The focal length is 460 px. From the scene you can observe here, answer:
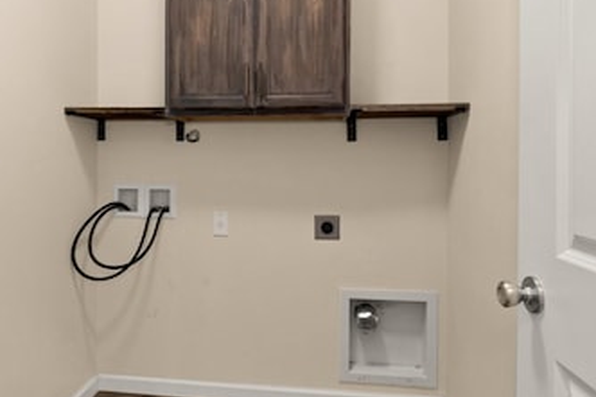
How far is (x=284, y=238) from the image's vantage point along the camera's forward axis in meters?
2.32

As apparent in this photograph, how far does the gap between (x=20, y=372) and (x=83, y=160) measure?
931 millimetres

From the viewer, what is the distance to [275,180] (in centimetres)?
229

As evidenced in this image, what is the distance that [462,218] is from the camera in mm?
2019

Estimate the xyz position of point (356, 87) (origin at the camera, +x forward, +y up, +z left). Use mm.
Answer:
(2213, 543, -272)

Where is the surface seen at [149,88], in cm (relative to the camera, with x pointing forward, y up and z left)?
(226, 56, 76)

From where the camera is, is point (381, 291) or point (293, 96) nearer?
point (293, 96)

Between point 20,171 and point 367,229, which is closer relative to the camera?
point 20,171

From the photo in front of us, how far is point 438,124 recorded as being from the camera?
2.18m

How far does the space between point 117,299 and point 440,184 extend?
169 centimetres

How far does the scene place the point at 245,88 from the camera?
6.15ft

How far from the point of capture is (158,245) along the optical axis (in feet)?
7.68

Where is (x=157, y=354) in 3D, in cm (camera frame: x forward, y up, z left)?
(239, -77, 72)

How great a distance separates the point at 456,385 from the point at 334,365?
1.76 ft

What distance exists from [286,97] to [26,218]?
114 centimetres

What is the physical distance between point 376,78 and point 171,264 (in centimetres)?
136

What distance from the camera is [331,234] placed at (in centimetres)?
230

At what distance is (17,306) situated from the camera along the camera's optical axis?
1736 mm

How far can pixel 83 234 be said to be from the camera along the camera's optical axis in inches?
87.1

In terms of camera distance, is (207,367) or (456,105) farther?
(207,367)

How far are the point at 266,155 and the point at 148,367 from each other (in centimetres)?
122
